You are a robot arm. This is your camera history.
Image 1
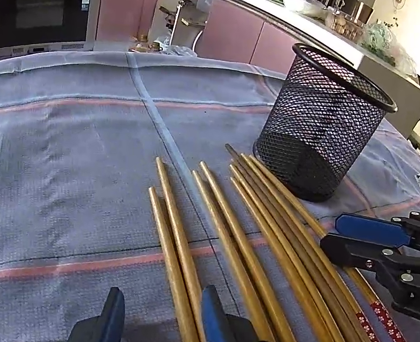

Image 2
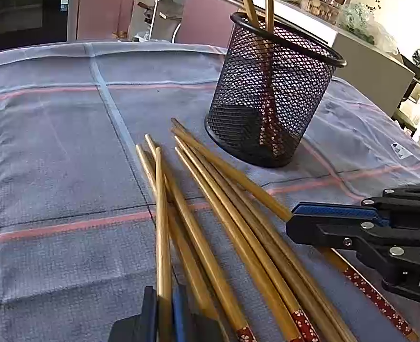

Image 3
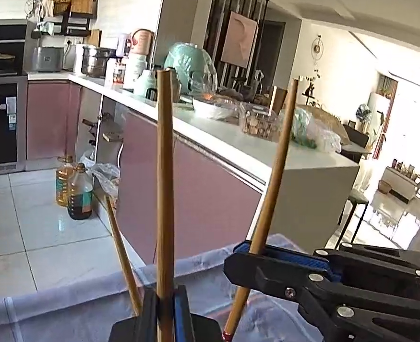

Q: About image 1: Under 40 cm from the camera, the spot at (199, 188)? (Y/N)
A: Y
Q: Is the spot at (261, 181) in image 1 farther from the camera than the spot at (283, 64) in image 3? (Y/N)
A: N
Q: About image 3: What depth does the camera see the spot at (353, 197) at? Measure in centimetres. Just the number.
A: 196.9
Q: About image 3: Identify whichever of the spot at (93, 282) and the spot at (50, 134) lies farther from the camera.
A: spot at (50, 134)
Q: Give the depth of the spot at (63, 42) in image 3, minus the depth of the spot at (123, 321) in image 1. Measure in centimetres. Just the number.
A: 219.6
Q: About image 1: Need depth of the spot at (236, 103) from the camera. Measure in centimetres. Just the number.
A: 30.8
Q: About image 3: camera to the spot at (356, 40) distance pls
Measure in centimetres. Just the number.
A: 487.4
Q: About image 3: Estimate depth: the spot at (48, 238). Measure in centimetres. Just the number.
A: 143.7
